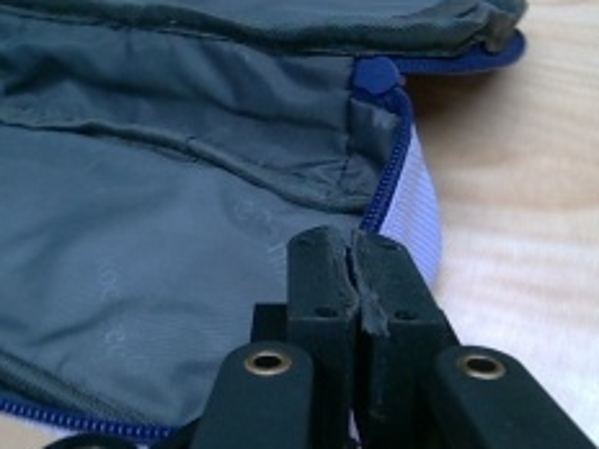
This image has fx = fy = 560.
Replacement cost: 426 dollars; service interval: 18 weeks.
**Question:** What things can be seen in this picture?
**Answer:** An open zippered pouch, a wooden surface, black gripper fingers

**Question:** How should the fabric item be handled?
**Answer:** Hold the fabric steady and pull gently along the zipper track so the cloth doesn't snag.

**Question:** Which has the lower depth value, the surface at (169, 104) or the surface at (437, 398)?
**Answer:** the surface at (437, 398)

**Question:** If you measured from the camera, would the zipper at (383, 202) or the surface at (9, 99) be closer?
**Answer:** the zipper at (383, 202)

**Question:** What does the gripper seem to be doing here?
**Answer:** Working the zipper of a pouch

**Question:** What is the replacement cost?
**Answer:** The replacement cost is 426 dollars.

